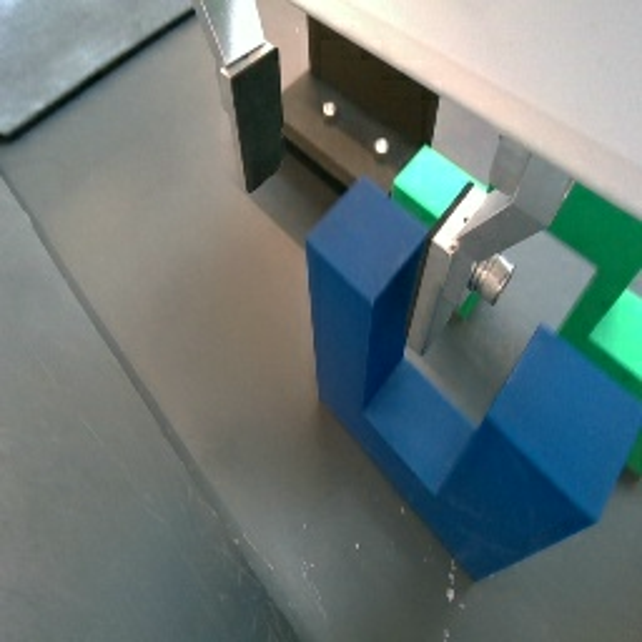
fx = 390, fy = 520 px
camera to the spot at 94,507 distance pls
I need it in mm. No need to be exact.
159 mm
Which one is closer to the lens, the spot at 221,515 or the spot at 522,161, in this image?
The spot at 522,161
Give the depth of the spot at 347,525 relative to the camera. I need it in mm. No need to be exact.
190 mm
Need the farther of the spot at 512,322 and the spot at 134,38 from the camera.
The spot at 134,38
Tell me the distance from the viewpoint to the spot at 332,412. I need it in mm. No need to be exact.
213 mm
